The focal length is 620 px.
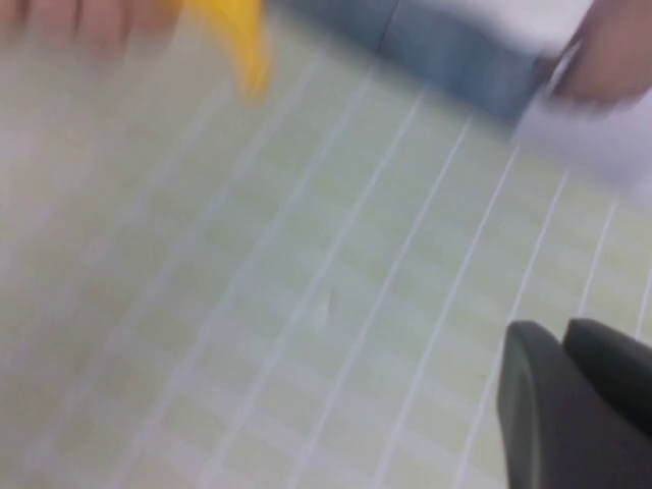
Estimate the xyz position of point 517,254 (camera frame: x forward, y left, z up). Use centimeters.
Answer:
(50.8, -15.8, 0.3)

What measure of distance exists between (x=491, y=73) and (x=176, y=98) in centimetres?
27.9

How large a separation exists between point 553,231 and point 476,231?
0.070 m

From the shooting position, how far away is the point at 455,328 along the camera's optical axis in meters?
0.467

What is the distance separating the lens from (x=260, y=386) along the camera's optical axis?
419 millimetres

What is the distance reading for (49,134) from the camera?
47.8 cm

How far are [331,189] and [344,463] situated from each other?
0.213 metres

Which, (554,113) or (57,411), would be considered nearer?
(57,411)

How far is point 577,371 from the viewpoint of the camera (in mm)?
95

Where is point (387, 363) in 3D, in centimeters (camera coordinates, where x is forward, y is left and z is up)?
(44.4, -4.6, -7.6)

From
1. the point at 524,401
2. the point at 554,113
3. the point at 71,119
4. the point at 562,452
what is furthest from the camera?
the point at 554,113

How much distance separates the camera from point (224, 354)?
1.394 feet

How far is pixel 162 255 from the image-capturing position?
44.9 cm

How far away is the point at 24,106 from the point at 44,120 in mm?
20

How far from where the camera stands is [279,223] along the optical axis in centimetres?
47.9

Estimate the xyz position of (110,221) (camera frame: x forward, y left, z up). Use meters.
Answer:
(0.453, 0.156, 0.026)

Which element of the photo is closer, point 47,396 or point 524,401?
point 524,401

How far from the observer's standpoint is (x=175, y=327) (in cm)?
42.7

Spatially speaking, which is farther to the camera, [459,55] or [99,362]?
[459,55]

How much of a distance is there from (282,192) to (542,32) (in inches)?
10.52

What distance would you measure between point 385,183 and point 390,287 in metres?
0.095

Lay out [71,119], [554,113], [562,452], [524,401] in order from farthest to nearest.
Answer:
[554,113] > [71,119] > [524,401] > [562,452]

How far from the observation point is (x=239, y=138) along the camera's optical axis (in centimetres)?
50.8
